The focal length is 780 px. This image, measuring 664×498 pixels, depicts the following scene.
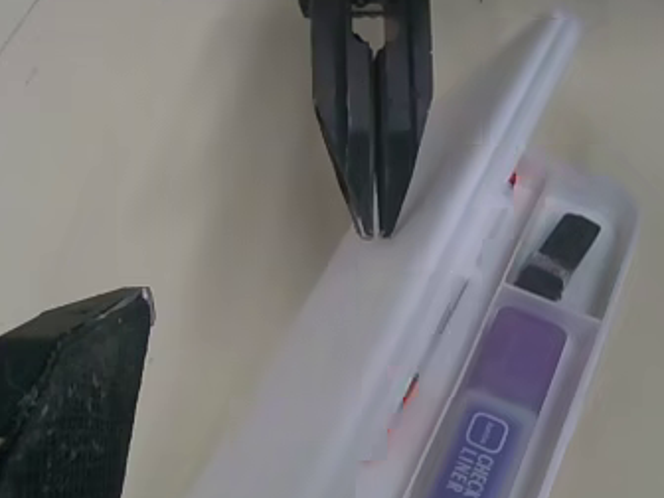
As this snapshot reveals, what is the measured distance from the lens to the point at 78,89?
344 millimetres

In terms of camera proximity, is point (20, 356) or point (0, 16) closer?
point (20, 356)

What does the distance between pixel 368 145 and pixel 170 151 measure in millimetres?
141

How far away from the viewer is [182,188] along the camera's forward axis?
30.7cm

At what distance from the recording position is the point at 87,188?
1.022 ft

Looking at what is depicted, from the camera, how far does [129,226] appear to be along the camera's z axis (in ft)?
0.98

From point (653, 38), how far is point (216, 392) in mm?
247

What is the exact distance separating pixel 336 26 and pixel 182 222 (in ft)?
0.40

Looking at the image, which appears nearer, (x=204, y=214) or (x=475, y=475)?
(x=475, y=475)

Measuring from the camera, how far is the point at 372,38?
230 mm

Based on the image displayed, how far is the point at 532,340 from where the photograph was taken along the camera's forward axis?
0.26m

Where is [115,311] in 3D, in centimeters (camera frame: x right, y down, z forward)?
(-2.5, 0.7, 9.2)

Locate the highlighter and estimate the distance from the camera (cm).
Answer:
(467, 489), 22.8 cm

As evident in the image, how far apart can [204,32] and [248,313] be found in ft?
0.50

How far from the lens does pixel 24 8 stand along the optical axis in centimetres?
37.8

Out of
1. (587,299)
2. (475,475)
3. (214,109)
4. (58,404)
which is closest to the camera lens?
(58,404)

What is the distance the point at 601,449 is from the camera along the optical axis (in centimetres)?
24.3

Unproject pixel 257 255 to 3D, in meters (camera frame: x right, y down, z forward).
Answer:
(-0.027, 0.003, 0.286)
